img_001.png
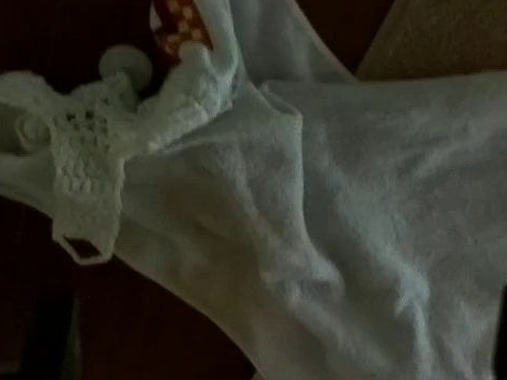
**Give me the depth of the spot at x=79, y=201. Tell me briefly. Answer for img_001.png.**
About 483 mm.

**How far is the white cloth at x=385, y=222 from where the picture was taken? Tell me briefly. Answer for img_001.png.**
Roughly 554 mm.

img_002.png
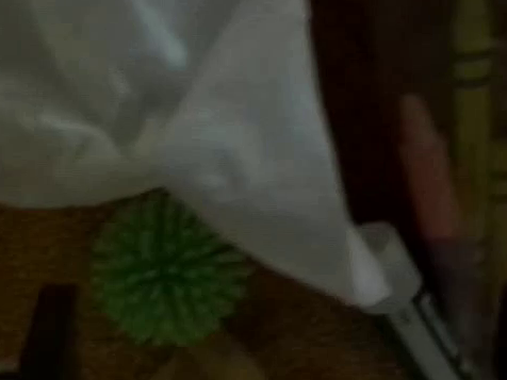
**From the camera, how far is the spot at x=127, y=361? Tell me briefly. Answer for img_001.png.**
Estimated at 647 mm.

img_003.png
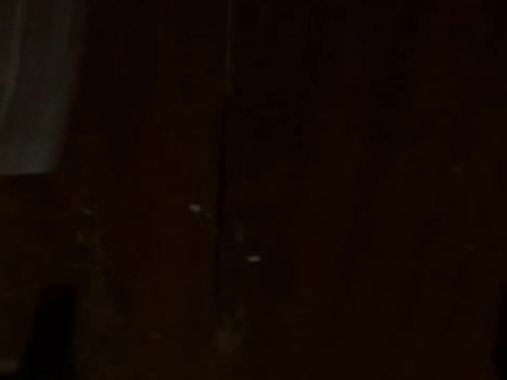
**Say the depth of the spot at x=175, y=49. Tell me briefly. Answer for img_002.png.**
The depth is 140 mm.

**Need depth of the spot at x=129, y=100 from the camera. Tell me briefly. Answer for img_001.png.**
The spot at x=129, y=100 sits about 461 mm away.

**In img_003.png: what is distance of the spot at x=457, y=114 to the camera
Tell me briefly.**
It's roughly 314 mm from the lens.

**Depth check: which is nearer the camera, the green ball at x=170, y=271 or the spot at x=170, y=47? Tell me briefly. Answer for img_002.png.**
the spot at x=170, y=47

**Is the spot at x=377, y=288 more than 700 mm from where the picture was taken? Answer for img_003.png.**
no

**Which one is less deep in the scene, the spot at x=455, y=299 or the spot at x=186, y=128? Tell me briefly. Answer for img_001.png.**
The spot at x=186, y=128 is the nearer one.

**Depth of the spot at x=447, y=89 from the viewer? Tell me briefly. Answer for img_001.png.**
Approximately 499 mm.

